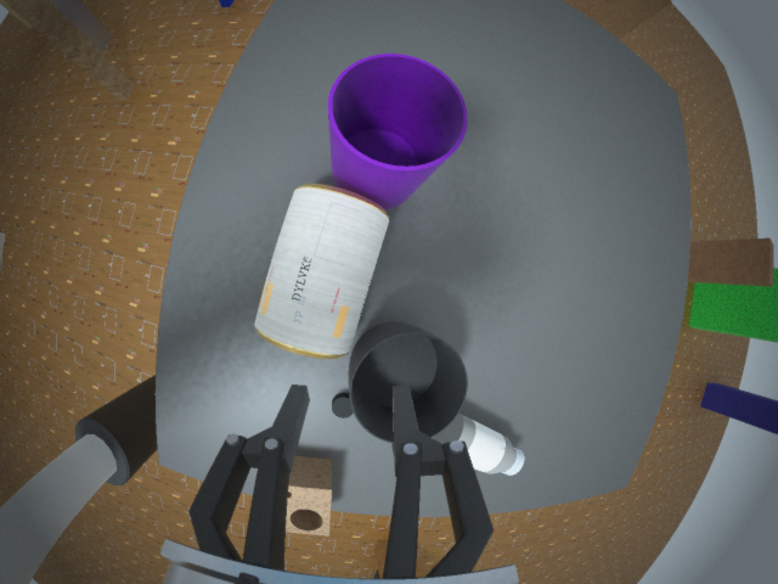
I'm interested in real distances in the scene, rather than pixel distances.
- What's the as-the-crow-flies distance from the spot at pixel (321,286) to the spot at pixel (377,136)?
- 6 inches
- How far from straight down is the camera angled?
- 10 degrees
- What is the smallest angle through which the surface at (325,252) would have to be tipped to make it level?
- 2 degrees
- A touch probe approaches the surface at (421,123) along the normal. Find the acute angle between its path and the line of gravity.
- 90 degrees
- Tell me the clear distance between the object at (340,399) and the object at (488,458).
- 3 inches
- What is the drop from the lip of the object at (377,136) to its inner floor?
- 4 inches
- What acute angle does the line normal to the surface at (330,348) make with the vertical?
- 35 degrees
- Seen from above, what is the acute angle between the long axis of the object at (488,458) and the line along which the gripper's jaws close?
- 34 degrees
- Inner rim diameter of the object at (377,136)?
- 3 inches
